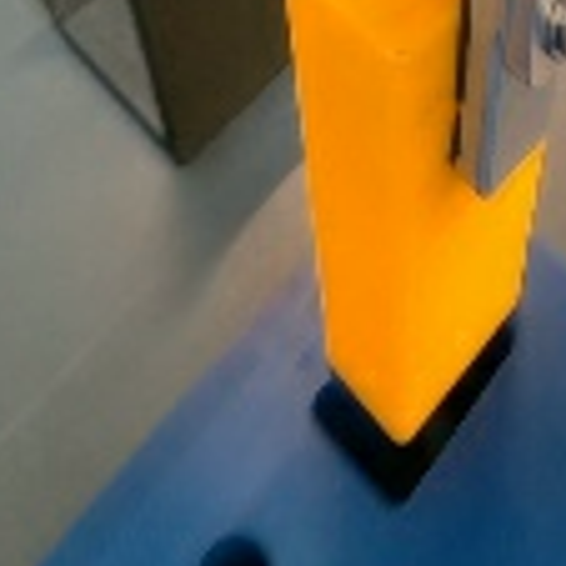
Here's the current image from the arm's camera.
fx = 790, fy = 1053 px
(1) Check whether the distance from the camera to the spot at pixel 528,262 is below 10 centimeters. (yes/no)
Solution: No.
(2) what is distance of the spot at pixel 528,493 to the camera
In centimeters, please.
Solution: 18.6 centimeters.
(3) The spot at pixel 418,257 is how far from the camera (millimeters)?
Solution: 149 millimeters.
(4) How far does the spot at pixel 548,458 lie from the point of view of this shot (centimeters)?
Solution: 18.9 centimeters.
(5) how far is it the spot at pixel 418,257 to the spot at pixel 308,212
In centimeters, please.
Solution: 14.2 centimeters.
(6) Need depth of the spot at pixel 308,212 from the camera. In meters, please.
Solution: 0.289 meters.
